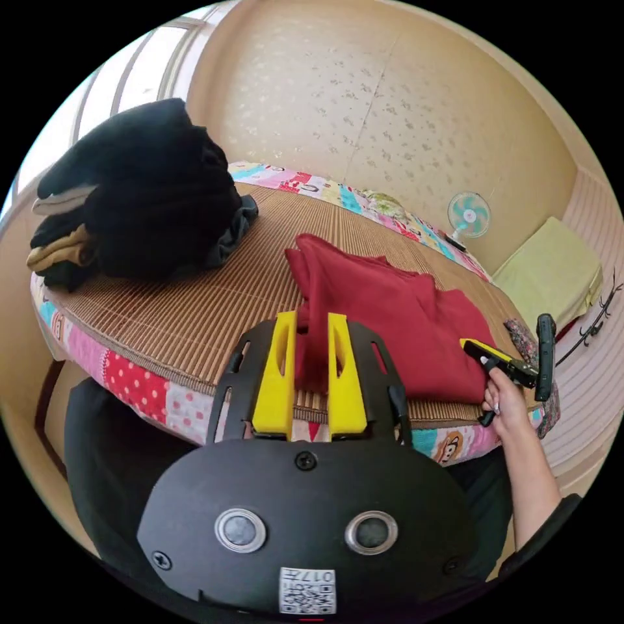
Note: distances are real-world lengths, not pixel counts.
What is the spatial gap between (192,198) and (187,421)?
29.7cm

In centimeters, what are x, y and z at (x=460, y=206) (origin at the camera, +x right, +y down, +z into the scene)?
(120.4, -91.9, 104.0)

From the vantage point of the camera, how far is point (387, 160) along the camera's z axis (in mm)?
1110

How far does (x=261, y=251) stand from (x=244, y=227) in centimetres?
8.8

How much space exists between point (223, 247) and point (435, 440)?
18.59 inches

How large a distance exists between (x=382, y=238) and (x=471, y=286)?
529 millimetres

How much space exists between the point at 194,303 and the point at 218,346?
3.30 inches

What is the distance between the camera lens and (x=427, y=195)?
48.69 inches

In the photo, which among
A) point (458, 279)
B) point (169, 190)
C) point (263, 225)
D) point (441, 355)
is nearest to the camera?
point (169, 190)

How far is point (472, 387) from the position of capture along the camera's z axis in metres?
0.227

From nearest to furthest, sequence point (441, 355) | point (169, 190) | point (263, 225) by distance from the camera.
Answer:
point (169, 190), point (441, 355), point (263, 225)

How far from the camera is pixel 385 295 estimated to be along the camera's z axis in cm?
31.7

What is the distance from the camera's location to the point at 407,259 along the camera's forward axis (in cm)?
59.1

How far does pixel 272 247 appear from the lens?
0.383 metres

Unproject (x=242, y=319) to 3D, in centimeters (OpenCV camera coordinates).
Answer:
(-9.6, 0.1, 23.8)

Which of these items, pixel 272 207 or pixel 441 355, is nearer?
pixel 441 355

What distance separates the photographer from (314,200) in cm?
74.2

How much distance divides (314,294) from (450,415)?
29.6cm

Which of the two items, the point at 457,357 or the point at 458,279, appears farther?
the point at 458,279

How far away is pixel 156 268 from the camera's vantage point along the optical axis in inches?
8.06

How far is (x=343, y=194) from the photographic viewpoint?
3.471ft

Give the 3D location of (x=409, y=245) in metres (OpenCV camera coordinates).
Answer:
(0.428, -0.328, 0.722)
